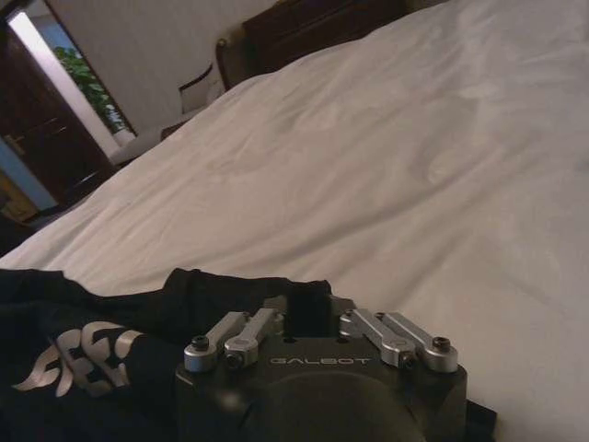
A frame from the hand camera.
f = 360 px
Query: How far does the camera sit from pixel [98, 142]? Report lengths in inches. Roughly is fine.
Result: approx. 187 inches
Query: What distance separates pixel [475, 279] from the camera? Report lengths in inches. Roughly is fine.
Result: approx. 9 inches
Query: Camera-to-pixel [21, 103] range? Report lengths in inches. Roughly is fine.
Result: approx. 160 inches
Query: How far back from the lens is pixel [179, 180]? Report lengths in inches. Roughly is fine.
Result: approx. 26 inches
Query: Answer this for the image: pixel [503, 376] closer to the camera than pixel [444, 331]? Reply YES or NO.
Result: YES
